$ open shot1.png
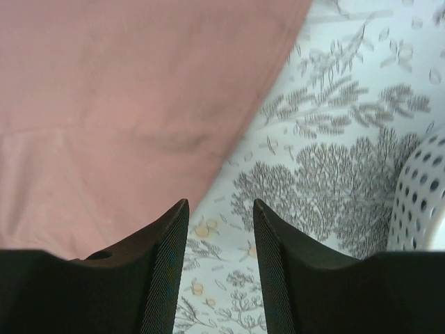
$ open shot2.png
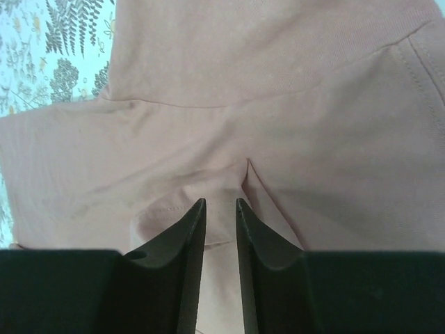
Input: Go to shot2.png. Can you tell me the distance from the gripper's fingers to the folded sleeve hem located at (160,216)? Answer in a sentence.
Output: The gap is 0.047 metres.
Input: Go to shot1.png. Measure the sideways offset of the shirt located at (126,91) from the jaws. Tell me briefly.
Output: 0.068 metres to the left or so.
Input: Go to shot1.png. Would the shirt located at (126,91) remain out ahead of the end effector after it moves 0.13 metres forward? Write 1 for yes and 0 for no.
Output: 0
